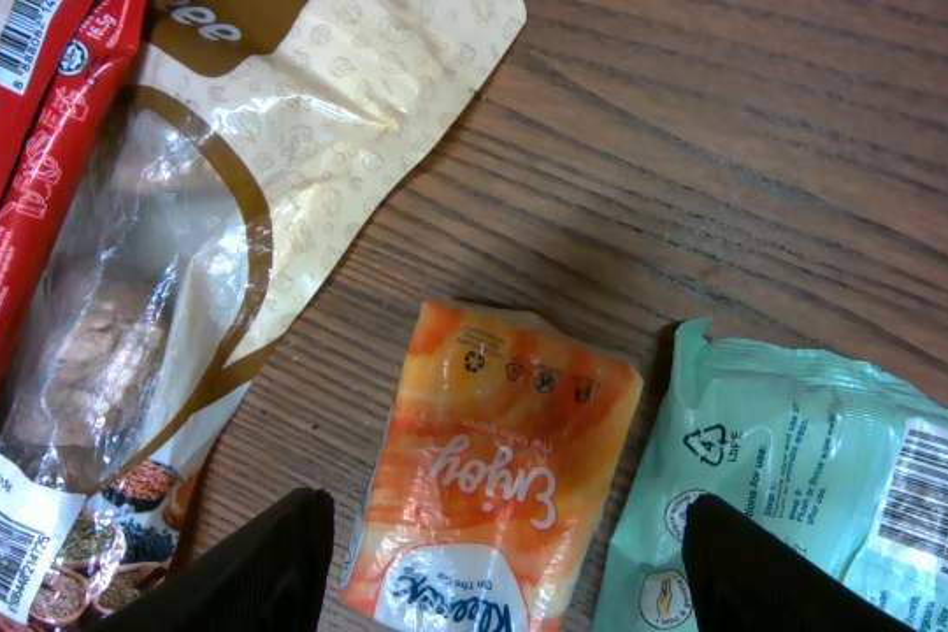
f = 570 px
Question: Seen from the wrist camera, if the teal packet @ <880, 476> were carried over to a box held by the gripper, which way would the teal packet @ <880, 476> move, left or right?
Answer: Left

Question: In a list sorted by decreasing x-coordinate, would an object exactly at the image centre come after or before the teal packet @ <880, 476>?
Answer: After

